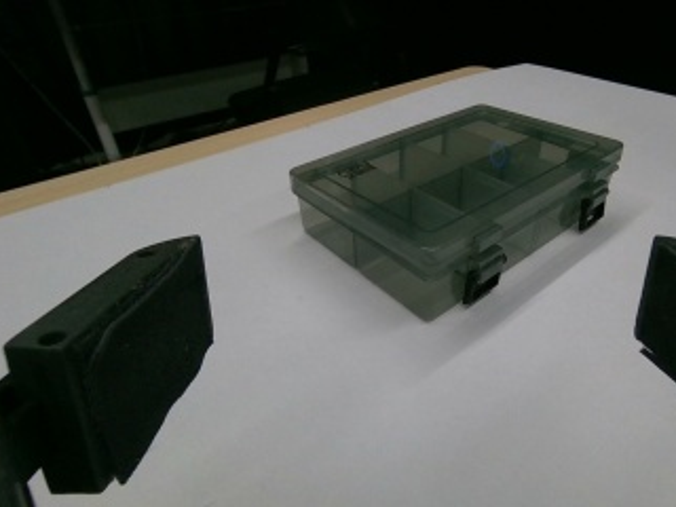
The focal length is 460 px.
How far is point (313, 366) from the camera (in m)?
0.229
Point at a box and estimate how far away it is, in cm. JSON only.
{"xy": [436, 201], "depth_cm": 27.8}
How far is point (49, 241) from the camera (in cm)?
31.7
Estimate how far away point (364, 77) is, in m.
1.358
